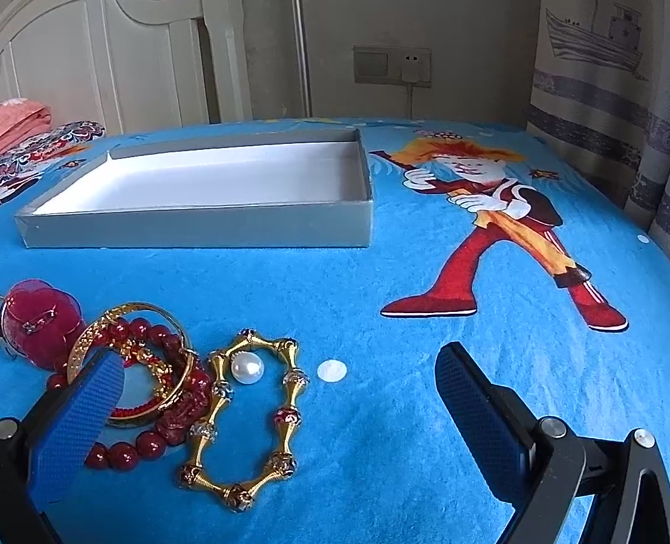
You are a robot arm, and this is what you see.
[request] distance camera the spot at (x=396, y=21)
[inches]
[reply] 27 in
[request] How far does the spot at (x=367, y=294) lie from the point of view of this shot? [inches]
[reply] 8 in
[request] Depth of the spot at (x=531, y=417) from the viewer? [inches]
[reply] 3 in
[request] camera to the spot at (x=308, y=152) distance pls
[inches]
[reply] 14 in
